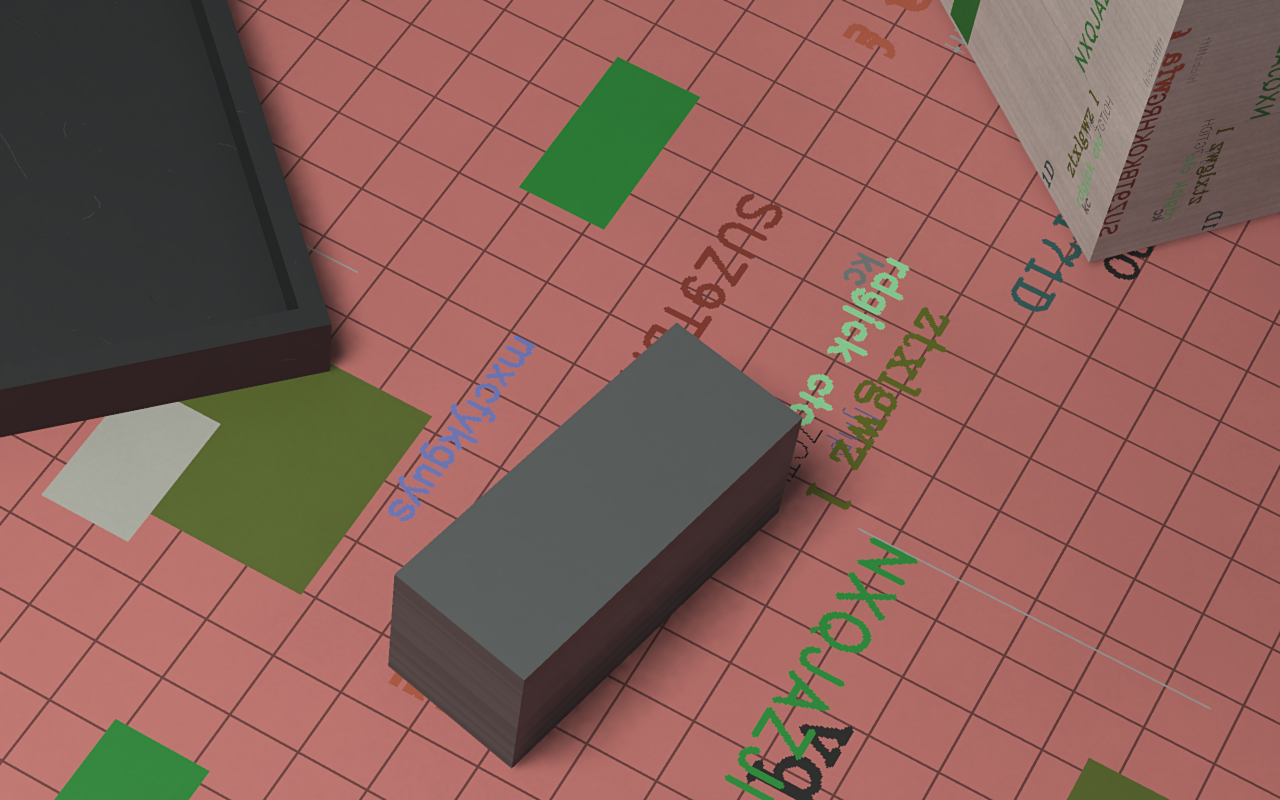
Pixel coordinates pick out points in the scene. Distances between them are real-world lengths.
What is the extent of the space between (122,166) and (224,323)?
0.043 metres

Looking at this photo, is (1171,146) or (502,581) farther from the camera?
(1171,146)

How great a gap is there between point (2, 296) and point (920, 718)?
6.24 inches

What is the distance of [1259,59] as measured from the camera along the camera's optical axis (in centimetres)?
49.2

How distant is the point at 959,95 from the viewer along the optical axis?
0.543 metres

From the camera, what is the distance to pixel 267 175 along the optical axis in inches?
19.76

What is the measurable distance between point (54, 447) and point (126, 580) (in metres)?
0.027

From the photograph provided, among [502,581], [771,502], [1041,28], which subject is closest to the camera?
[502,581]

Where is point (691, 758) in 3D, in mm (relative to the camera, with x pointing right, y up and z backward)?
(8, -53, -464)

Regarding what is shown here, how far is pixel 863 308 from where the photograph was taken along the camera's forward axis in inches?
20.28

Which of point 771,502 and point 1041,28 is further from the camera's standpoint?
point 1041,28

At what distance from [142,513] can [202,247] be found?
5.0cm

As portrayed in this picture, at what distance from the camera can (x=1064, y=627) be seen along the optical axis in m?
0.484

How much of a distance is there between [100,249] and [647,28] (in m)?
0.106

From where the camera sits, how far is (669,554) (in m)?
0.458

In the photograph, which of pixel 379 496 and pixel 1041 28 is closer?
pixel 379 496

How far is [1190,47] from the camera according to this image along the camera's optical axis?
482 mm

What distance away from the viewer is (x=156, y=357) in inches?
18.90

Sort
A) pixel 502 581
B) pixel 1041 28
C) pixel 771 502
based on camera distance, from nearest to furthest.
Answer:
pixel 502 581 < pixel 771 502 < pixel 1041 28

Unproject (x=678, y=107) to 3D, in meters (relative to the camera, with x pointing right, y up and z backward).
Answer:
(0.007, 0.050, -0.535)

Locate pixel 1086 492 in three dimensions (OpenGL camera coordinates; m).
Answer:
(0.071, -0.015, -0.499)

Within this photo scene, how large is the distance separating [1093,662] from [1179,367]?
0.196ft

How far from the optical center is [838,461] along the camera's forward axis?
49.7 centimetres
